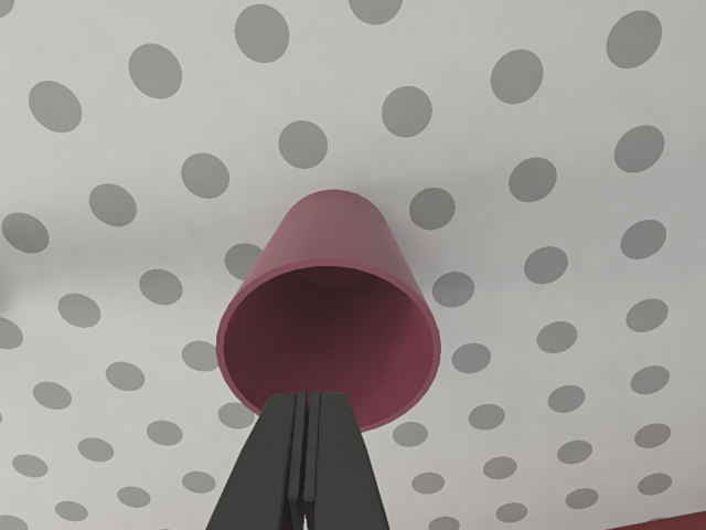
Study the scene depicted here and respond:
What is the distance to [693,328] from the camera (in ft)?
1.09

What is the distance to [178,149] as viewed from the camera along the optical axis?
272 mm

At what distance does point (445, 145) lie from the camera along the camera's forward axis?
272 mm

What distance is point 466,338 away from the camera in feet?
1.09

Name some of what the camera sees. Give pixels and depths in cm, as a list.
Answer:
- cup (331, 315): 29.1 cm

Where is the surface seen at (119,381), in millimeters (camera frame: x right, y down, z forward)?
(-155, 77, 349)

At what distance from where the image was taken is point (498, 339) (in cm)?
33.5

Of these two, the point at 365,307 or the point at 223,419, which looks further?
the point at 223,419

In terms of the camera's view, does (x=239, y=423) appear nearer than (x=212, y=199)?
No

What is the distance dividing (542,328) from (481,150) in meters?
0.13

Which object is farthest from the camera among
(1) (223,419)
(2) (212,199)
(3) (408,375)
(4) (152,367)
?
(1) (223,419)

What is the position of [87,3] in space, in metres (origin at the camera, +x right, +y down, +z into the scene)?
(-0.120, -0.118, 0.238)

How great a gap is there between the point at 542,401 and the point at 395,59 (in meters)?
0.25

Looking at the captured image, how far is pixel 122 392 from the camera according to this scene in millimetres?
354

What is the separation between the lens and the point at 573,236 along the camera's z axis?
0.980 feet

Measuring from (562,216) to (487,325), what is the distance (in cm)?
8.1

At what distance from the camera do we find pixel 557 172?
0.918 feet

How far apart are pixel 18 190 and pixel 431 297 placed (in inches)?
9.38
